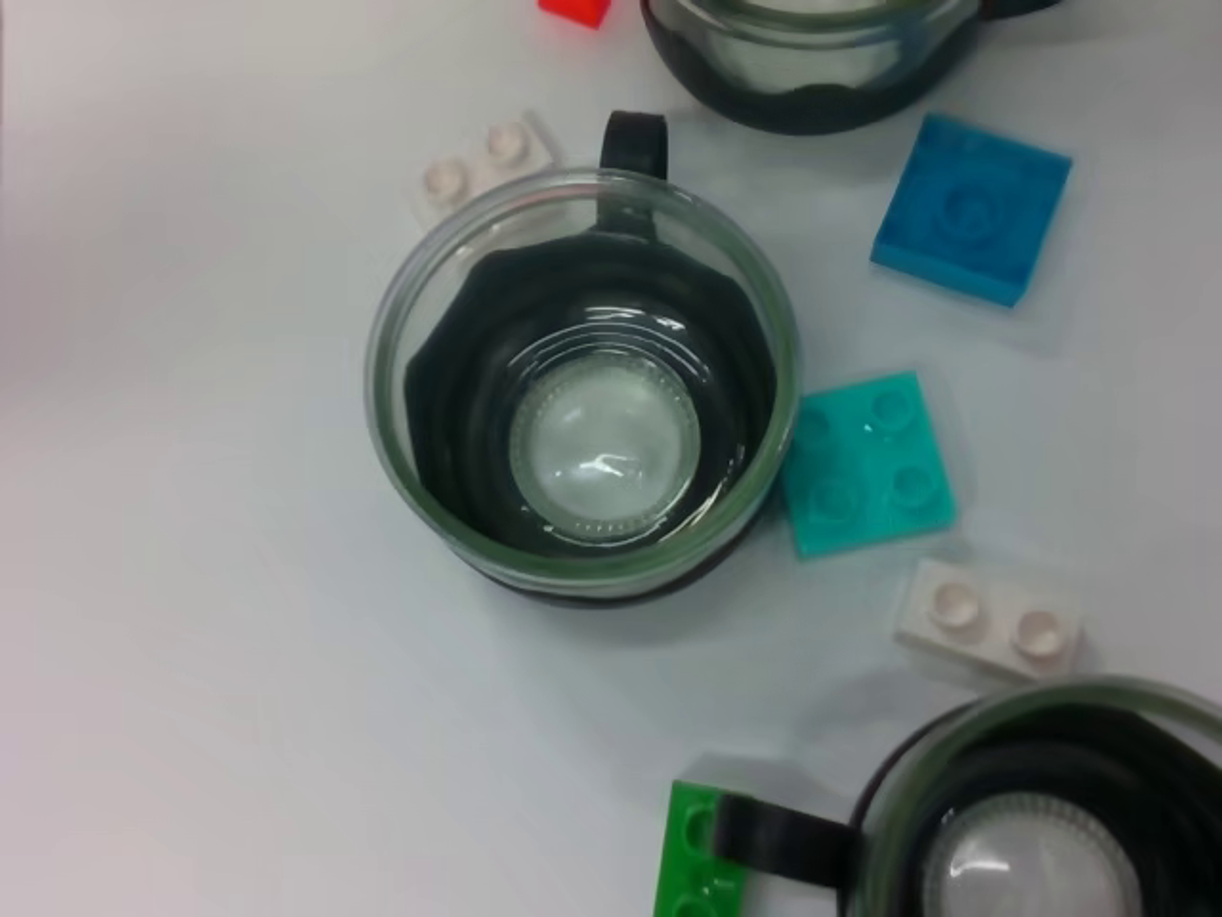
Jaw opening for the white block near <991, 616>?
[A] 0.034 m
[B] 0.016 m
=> [B]
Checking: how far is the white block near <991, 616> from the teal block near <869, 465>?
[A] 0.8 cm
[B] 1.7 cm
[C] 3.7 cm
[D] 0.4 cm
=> [C]
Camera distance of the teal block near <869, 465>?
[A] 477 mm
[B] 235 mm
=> [B]
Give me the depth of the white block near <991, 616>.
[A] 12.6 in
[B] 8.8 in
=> [B]
